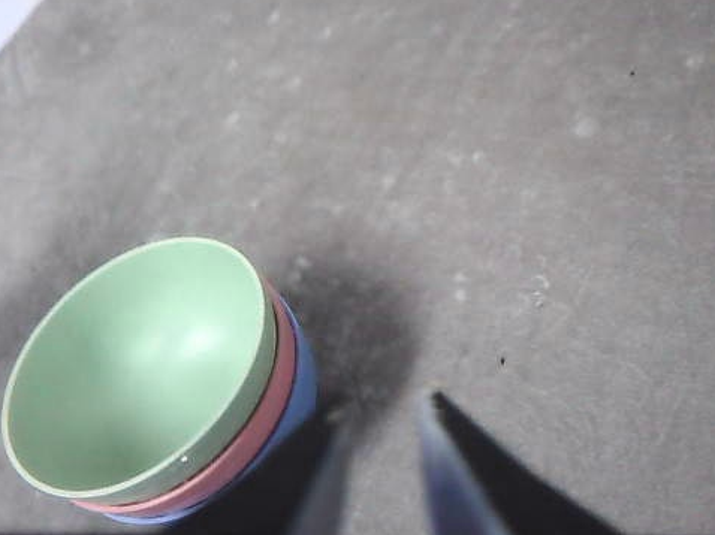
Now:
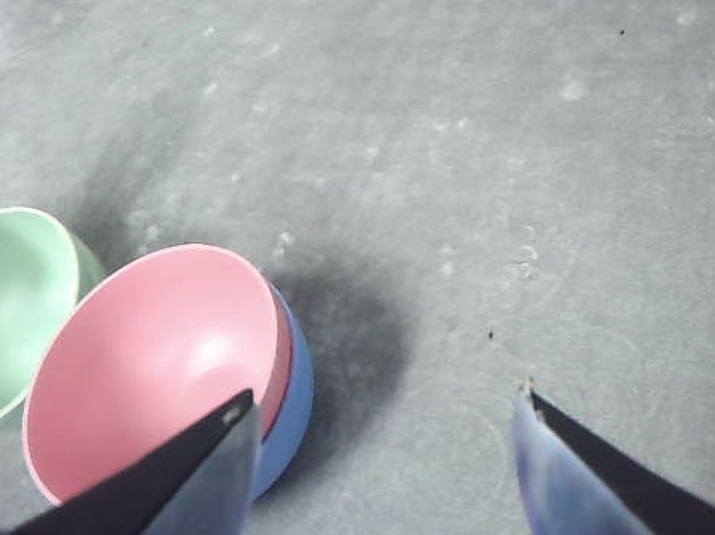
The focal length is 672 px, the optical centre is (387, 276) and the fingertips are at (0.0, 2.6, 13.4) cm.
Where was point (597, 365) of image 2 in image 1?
[607, 392]
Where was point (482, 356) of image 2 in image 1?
[494, 381]
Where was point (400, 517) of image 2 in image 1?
out of view
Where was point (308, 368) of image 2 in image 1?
[312, 382]
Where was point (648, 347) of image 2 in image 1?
[657, 376]
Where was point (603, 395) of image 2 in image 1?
[613, 422]
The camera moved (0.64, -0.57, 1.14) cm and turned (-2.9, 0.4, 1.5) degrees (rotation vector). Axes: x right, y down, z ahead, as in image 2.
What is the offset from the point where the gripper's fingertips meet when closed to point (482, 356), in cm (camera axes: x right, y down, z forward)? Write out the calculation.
In image 1: (494, 381)
Lens distortion: small
Corrected for the turn = (494, 381) rotated by (2.9, -0.4, -1.5) degrees = (491, 344)
Parallax in y = 344 - 356 = -12 px
Pixels from centre = 344 - 276 = 68 px
Depth = (focal length * move down - pixels from centre * move ahead) / parallax = (672 * (-0.57) - 68 * 1.14) / (-12) = (-383.04 - 77.52) / (-12) = -460.56 / (-12) = 38.4 cm
Right of the camera = (x - centre x) * depth / focal length = (482 - 387) * 38.4 / 672 = 5.4 cm
Down from the camera = (y - centre y) * depth / focal length = (356 - 276) * 38.4 / 672 = 4.6 cm
From the fingertips = (right, down, depth) - fingertips = (5.4, 4.6, 38.4) - (0.0, 2.6, 13.4) = (5.4, 2.0, 25.0) cm
Is that point where the fingertips would close? no
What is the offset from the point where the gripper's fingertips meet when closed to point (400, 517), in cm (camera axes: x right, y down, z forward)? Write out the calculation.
In image 1: out of view, so can't triangulate
Estimated depth ~ 35.6 cm
Right of the camera = (x - centre x) * depth / focal length = (400 - 387) * 35.6 / 672 = 0.7 cm
Down from the camera = (y - centre y) * depth / focal length = (517 - 276) * 35.6 / 672 = 12.8 cm
From the fingertips = (right, down, depth) - fingertips = (0.7, 12.8, 35.6) - (0.0, 2.6, 13.4) = (0.7, 10.2, 22.2) cm
Is that point where the fingertips would close? no
